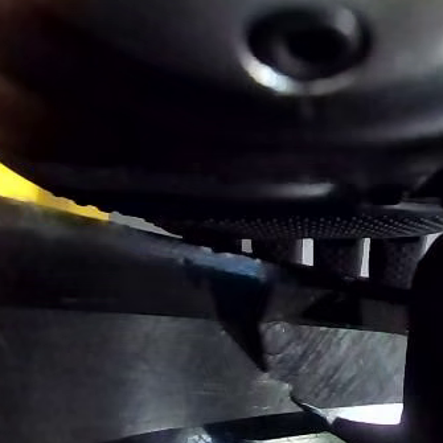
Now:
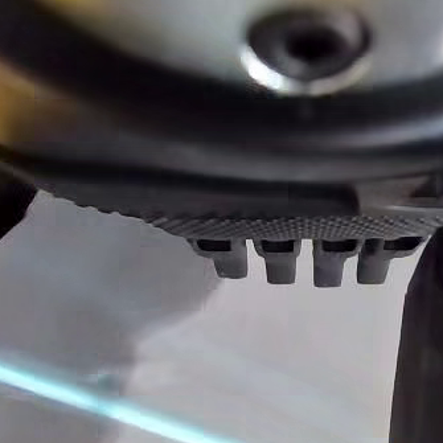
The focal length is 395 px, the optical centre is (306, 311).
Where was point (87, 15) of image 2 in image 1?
moved
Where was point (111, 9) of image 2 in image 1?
moved
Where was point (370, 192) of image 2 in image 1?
on the gripper
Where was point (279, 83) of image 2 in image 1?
moved
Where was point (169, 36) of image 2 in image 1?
moved
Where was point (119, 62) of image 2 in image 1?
on the gripper
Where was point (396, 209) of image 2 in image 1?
on the gripper
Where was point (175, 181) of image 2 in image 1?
on the gripper
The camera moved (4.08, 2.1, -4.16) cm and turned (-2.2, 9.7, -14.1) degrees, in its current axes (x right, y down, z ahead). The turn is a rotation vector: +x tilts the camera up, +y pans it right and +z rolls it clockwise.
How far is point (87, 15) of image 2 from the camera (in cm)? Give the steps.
Match in image 1: it moved, so can't triangulate
Depth ~ 4.0 cm
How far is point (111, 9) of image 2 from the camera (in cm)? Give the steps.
Match in image 1: it moved, so can't triangulate
Depth ~ 4.0 cm
